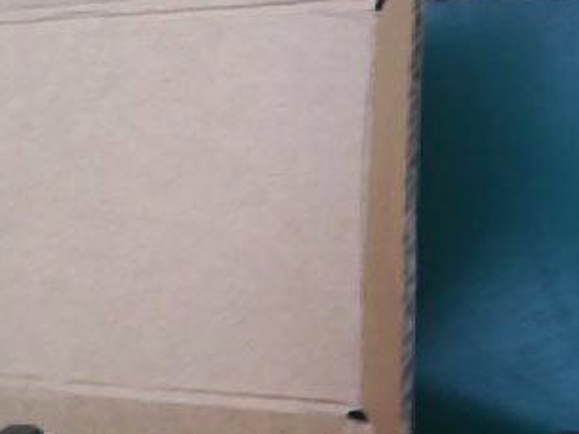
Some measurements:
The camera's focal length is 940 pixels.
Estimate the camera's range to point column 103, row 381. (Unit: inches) 10.9 in
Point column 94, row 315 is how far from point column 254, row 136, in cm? 7.4 cm
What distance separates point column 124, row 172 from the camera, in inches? 10.4 in
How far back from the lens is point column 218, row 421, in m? 0.264 m
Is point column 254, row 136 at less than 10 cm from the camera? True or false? False
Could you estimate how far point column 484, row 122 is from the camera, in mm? 227 mm
